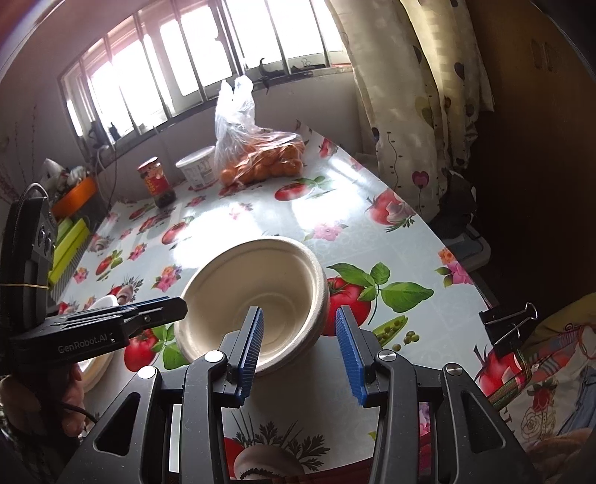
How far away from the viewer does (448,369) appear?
6.4 cm

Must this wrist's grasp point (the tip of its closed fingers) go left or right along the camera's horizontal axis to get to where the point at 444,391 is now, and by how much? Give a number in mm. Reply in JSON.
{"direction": "right", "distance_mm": 50}

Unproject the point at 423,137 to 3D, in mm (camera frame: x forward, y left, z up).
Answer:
(398, -275, 251)

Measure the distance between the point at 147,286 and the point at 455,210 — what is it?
0.76 meters

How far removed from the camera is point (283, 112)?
2.073 ft

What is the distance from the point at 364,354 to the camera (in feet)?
0.26

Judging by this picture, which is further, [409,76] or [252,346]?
[409,76]

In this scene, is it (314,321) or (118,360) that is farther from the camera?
(118,360)

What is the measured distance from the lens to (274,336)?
0.607ft

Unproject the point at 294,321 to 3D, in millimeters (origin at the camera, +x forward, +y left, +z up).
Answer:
(188, 3, -58)

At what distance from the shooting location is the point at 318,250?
276 millimetres

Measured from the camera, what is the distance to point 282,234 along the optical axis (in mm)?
317

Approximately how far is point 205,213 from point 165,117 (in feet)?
1.63

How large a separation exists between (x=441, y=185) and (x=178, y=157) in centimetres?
81.7

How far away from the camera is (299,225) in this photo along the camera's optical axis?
1.061 feet

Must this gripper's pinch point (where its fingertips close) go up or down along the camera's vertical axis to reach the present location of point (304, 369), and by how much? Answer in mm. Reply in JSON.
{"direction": "down", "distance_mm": 61}

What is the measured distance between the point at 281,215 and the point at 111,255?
0.46 m

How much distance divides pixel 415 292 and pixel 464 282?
2.22 inches

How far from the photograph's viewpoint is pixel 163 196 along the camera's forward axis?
0.53m

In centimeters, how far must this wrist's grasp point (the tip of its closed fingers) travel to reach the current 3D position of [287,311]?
6.9

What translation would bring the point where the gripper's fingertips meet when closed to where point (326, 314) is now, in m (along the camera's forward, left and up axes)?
(0.022, -0.018, -0.005)

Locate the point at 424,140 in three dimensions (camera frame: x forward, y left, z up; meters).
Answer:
(0.400, -0.278, 0.247)

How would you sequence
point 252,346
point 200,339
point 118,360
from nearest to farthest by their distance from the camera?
point 252,346 → point 200,339 → point 118,360

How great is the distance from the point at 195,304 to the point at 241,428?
0.12 m

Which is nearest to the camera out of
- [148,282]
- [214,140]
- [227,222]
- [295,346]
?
[295,346]

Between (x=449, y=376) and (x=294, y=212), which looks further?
(x=294, y=212)

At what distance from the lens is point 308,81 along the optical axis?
1.902ft
